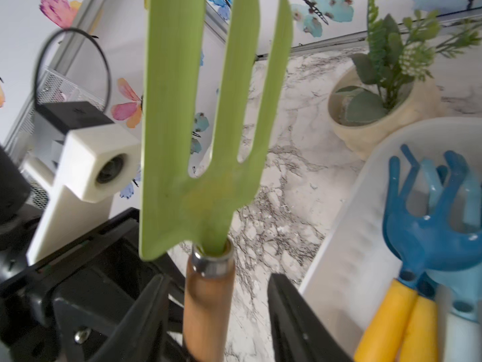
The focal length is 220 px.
Question: From what the wrist cam shows, up or down to be dead-on the yellow handle at column 379, row 346?
1: up
2: down
Answer: 2

Question: how much further does the gripper need to advance to be level with the yellow handle at column 379, row 346
1: 1.8 centimetres
2: 4.2 centimetres
3: 2.8 centimetres
4: 6.3 centimetres
Answer: 2

Question: Looking at the gripper, is the yellow handle at column 379, row 346 off to its left or its right?
1: left
2: right
Answer: 2

